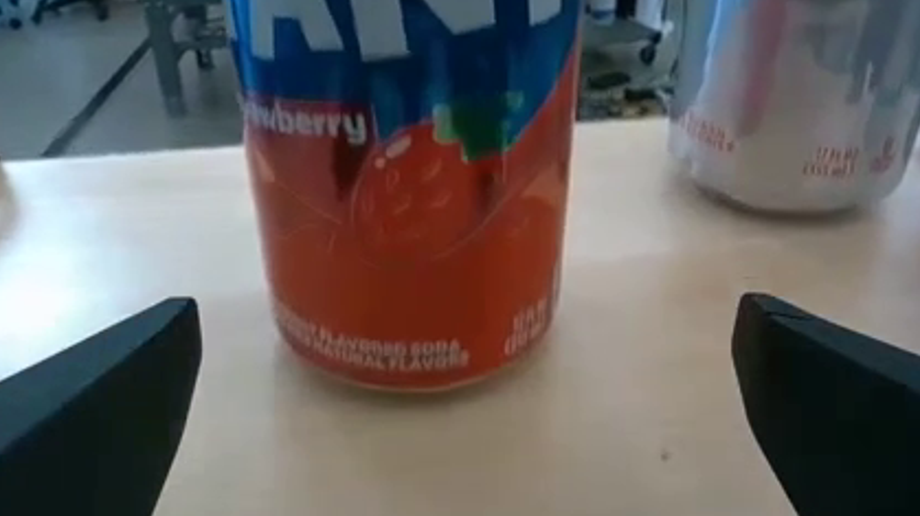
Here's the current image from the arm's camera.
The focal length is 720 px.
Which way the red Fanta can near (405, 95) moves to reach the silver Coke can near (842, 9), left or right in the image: right.
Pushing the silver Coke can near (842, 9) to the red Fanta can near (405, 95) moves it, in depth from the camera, closer
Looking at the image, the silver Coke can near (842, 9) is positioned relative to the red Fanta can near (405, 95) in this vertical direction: up.
